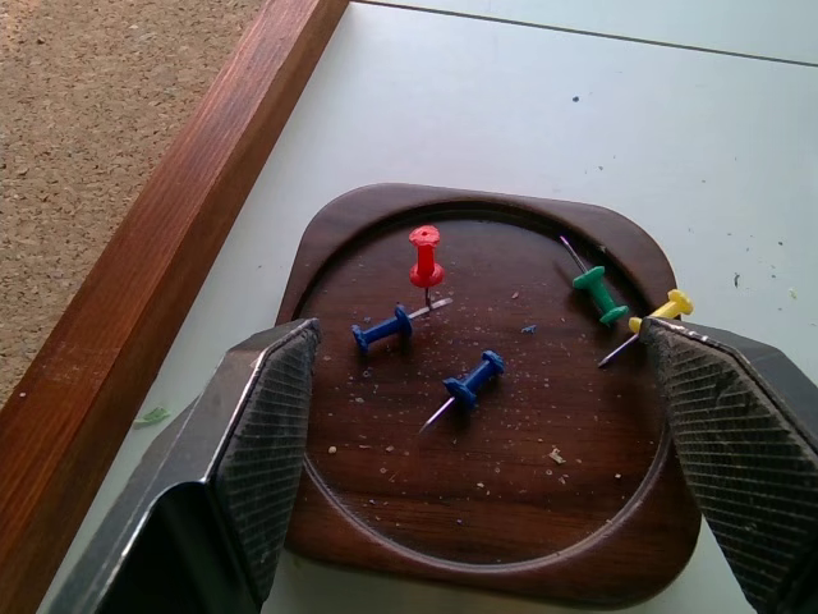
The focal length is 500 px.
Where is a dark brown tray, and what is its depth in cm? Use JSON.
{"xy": [399, 504], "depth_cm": 9.8}
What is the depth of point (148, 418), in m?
0.112
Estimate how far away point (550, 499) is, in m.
0.098
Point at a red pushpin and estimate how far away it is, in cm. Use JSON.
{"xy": [427, 274], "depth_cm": 11.7}
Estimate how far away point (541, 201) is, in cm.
13.1
